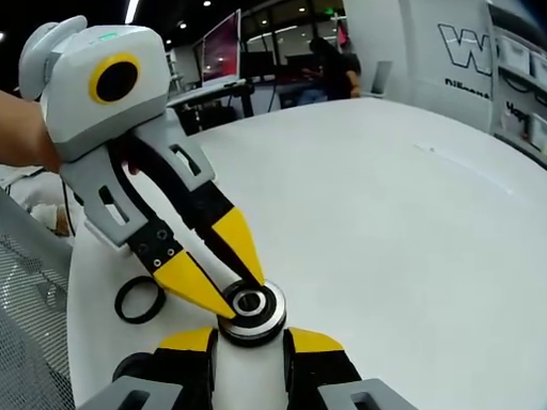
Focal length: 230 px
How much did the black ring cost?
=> I can't tell the black ring's price from the photo.
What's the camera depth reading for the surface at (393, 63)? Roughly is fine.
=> The camera is 172 cm from the surface at (393, 63).
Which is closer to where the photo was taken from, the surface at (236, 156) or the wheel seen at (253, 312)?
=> Going with the wheel seen at (253, 312).
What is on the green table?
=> The table is actually white, and it has a black ring and a round metal part on it.
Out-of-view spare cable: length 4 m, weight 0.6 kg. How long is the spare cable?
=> The spare cable is 4 m long.
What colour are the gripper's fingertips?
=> The gripper's fingertips are yellow.
